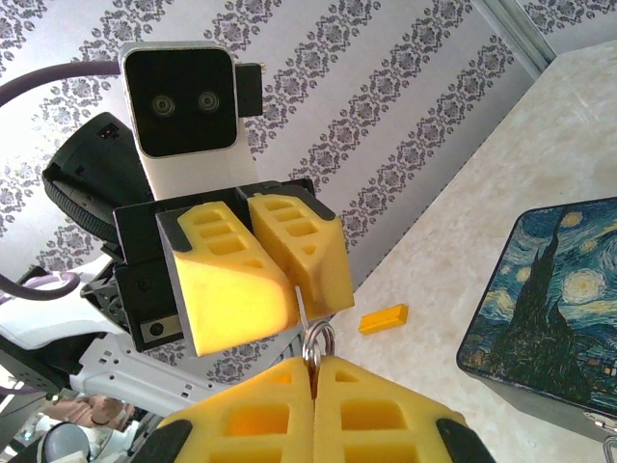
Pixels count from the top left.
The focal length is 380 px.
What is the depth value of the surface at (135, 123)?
0.150 m.
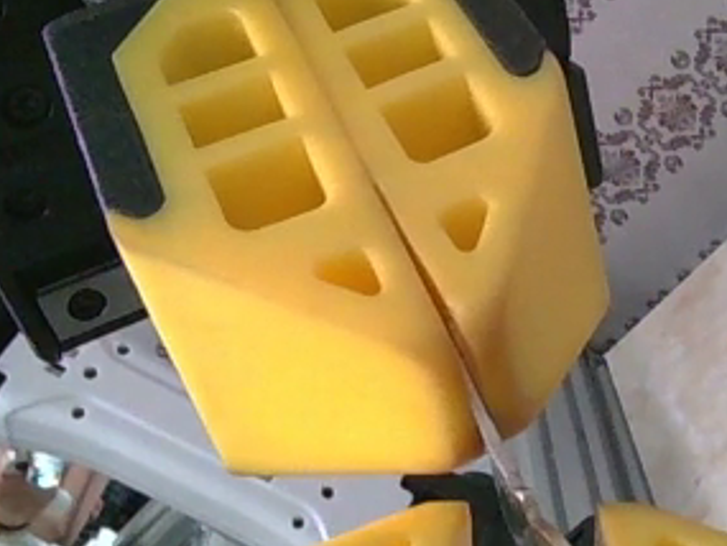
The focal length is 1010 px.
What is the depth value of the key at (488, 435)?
0.095 m.
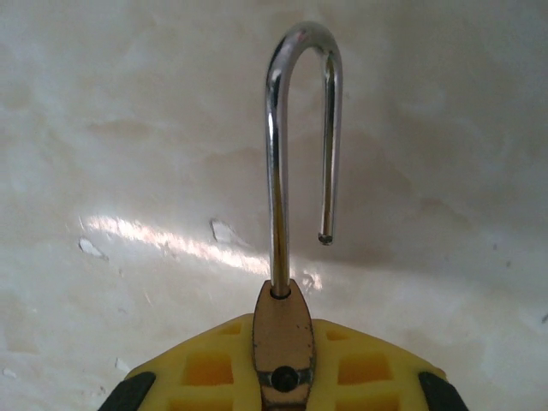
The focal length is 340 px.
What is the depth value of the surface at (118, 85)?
0.104 m.
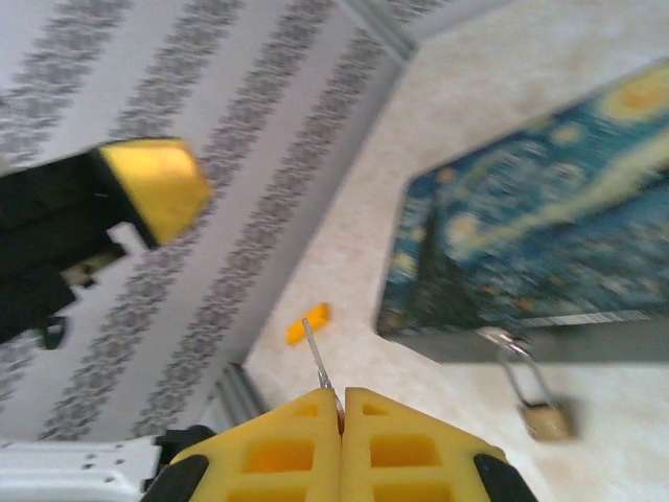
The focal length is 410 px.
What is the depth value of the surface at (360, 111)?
0.837 m.
